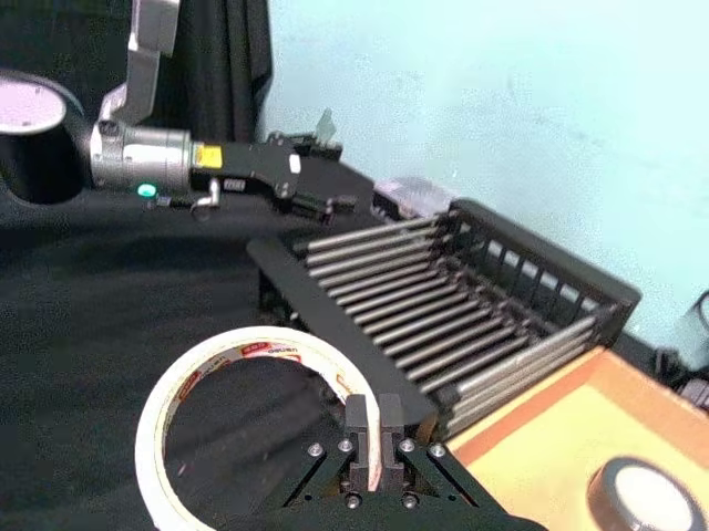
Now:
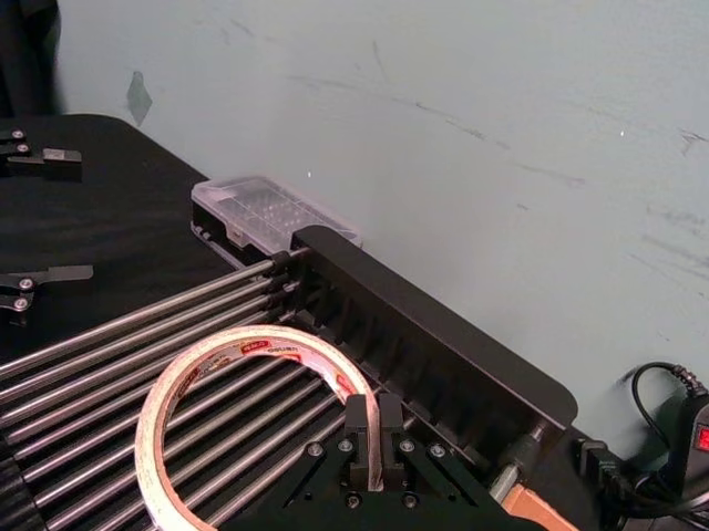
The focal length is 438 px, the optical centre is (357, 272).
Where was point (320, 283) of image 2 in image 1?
[468, 235]
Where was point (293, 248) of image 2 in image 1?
[450, 211]
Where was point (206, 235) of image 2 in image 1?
[383, 212]
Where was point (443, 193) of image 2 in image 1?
[557, 178]
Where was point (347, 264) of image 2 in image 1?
[487, 219]
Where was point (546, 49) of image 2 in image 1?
[630, 76]
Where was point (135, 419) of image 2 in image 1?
[358, 297]
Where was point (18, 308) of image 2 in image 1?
[328, 212]
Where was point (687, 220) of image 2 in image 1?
out of view
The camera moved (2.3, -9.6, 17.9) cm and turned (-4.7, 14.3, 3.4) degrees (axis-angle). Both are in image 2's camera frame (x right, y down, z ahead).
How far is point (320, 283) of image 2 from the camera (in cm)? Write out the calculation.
Match in image 1: (468, 235)
Lens distortion: small
Corrected for the turn = (468, 235) rotated by (4.7, -14.3, -3.4) degrees = (354, 197)
Disparity in y = 197 - 283 = -86 px
Pixels from centre = 197 - 272 = -75 px
Depth = (focal length * move down - pixels from centre * move ahead) / disparity = (438 * (-9.6) - (-75) * 17.9) / (-86) = (-4204.8 - (-1342.5)) / (-86) = -2862.3 / (-86) = 33.3 cm
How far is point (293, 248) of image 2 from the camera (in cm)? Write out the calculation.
Match in image 1: (450, 211)
Lens distortion: small
Corrected for the turn = (450, 211) rotated by (4.7, -14.3, -3.4) degrees = (335, 173)
Disparity in y = 173 - 248 = -75 px
Pixels from centre = 173 - 272 = -99 px
Depth = (focal length * move down - pixels from centre * move ahead) / disparity = (438 * (-9.6) - (-99) * 17.9) / (-75) = (-4204.8 - (-1772.1)) / (-75) = -2432.7 / (-75) = 32.4 cm
